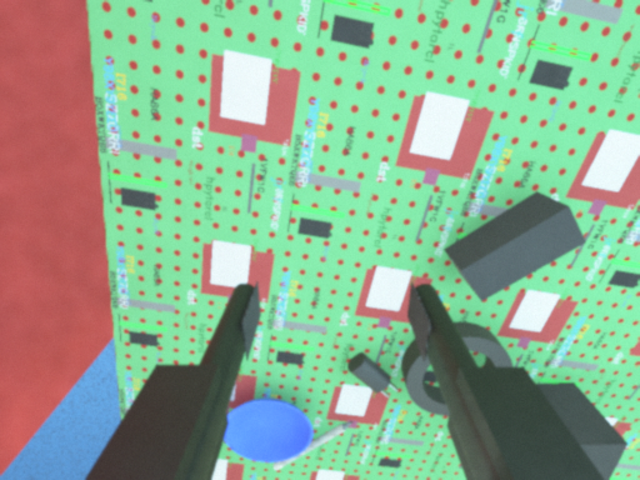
In the real scene, the point at (114, 110) and the point at (496, 74) are separated by 29.4 centimetres, point to point.
Relative to the camera, the charger at (370, 373) sits at a depth of 35.0 centimetres.
The camera's distance to the block at (515, 244) comes out to 26.7 centimetres.
Looking through the camera, the bowl at (268, 430) is about 40.5 centimetres away.
The camera's distance to the point at (114, 110) comes out to 26.1 centimetres.
From the viewpoint of this photo, the point at (126, 271) is 31.9 centimetres away.
Measured from the camera, the point at (183, 155) is 27.6 centimetres away.
Comparing the pen at (316, 443) with the point at (496, 74), the object at greater depth is the pen at (316, 443).
